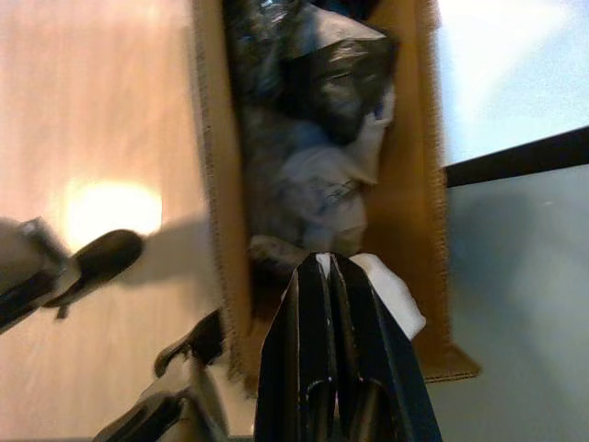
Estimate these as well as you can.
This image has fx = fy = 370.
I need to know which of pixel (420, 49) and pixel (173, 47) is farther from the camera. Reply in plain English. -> Pixel (173, 47) is deeper.
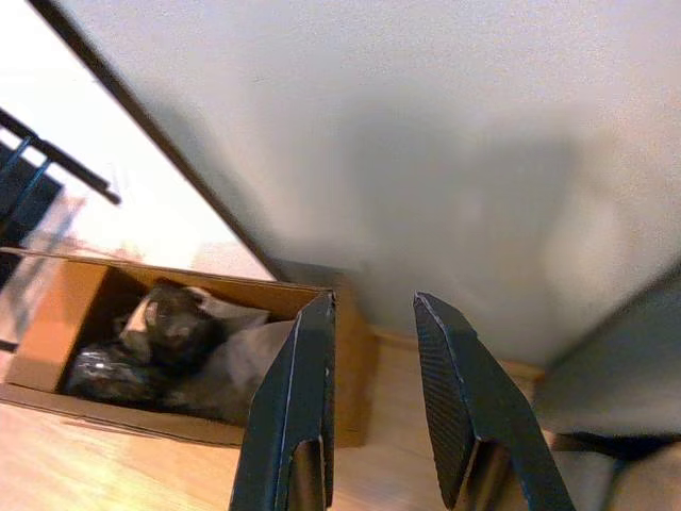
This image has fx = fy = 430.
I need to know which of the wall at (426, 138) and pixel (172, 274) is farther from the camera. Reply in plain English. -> Pixel (172, 274) is deeper.
